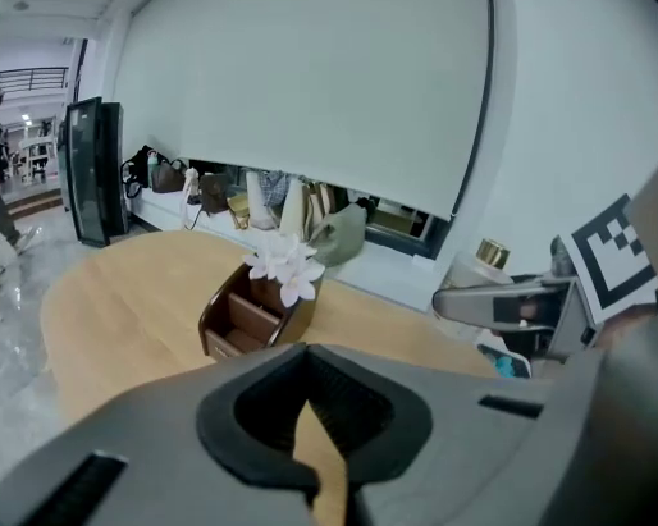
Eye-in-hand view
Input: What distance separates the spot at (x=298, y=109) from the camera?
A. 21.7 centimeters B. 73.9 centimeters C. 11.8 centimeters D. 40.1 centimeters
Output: B
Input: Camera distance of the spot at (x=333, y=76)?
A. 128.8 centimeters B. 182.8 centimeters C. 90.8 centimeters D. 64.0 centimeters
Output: D
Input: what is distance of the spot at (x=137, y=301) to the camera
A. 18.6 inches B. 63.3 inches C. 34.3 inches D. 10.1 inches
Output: D
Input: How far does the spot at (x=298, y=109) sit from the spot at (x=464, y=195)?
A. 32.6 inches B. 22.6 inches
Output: A
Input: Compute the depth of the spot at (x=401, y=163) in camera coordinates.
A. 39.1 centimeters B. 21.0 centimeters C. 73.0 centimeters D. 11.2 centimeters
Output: C
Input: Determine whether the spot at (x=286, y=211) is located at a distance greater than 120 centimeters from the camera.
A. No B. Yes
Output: A
